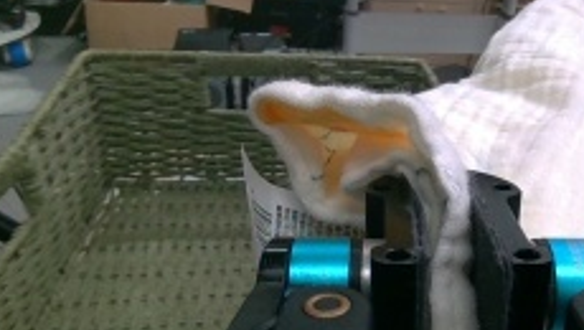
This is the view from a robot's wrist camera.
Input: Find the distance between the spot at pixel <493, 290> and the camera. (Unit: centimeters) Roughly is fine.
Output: 8 centimetres
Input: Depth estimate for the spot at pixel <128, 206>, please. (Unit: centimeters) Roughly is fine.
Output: 46 centimetres
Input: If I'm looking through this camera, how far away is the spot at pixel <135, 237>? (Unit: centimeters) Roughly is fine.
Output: 43 centimetres
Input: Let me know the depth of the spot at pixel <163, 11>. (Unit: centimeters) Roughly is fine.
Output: 251 centimetres
